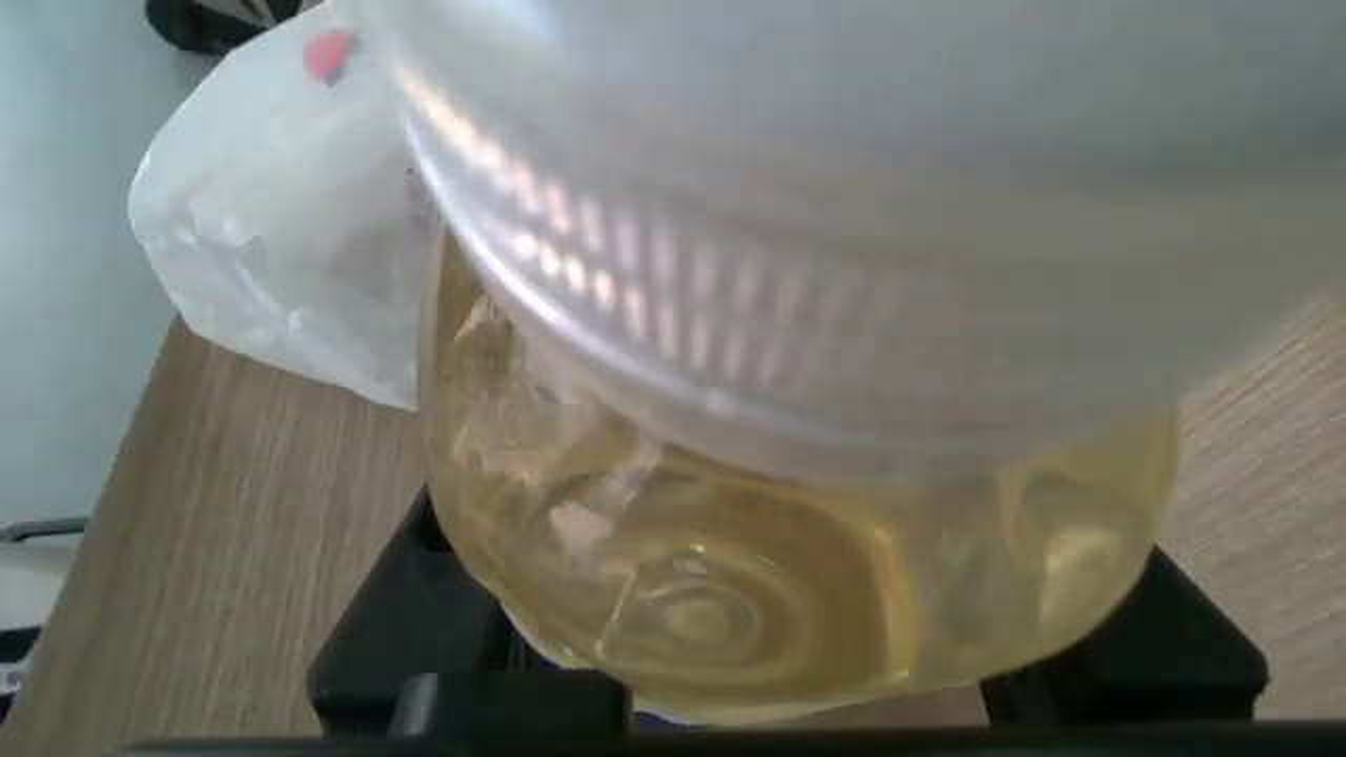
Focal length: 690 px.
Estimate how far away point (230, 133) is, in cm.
28.4
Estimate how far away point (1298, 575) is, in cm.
24.8
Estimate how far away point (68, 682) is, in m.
0.230
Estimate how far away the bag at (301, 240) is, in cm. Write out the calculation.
Actual size ≈ 15.6 cm
Opposite edges: (215, 69), (382, 402)
Apparent size = sqrt((382 - 215)^2 + (402 - 69)^2) = 373 px
Distance = focal length * actual size / apparent size = 690 * 15.6 / 373 = 28.9 cm
